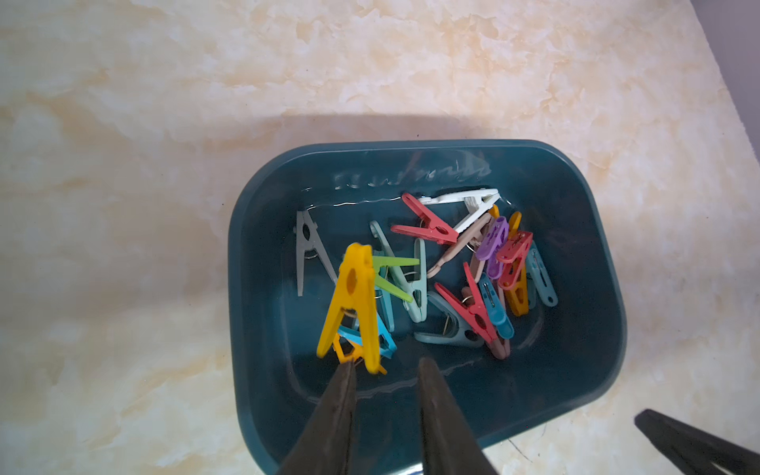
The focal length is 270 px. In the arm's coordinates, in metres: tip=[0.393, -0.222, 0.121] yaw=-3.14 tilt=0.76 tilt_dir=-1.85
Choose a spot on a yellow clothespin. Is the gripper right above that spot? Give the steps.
Yellow clothespin: pixel (352, 295)
Going straight down, the gripper lands at: (369, 367)
Offset right in the picture ≈ -0.008 m
Offset up in the picture ≈ 0.028 m
Picture right, in the arm's axes = (cos(yaw), sin(yaw)) = (cos(-3.14), sin(-3.14)) = (-1.000, -0.002)
Picture up, in the arm's axes = (-sin(yaw), cos(yaw)) = (0.002, -1.000)
Move = offset right × picture right + offset up × picture up = -0.008 × (-1.000, -0.002) + 0.028 × (0.002, -1.000) = (0.008, -0.028) m
Goal = tip + move = (0.393, -0.222) + (0.008, -0.028) = (0.401, -0.250) m
Length of the move = √(0.008² + (-0.028)²) = 0.029 m
Lined up (within 0.02 m)? 0.029 ≥ 0.02, so no
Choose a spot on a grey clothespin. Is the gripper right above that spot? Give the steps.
Grey clothespin: pixel (304, 228)
Going straight down, the gripper lands at: (369, 367)
Offset right in the picture ≈ -0.033 m
Offset up in the picture ≈ 0.073 m
Picture right, in the arm's axes = (cos(yaw), sin(yaw)) = (cos(-3.14), sin(-3.14)) = (-1.000, -0.002)
Picture up, in the arm's axes = (-sin(yaw), cos(yaw)) = (0.002, -1.000)
Move = offset right × picture right + offset up × picture up = -0.033 × (-1.000, -0.002) + 0.073 × (0.002, -1.000) = (0.033, -0.073) m
Goal = tip + move = (0.393, -0.222) + (0.033, -0.073) = (0.426, -0.295) m
Length of the move = √(0.033² + (-0.073)²) = 0.080 m
Lined up (within 0.02 m)? 0.080 ≥ 0.02, so no
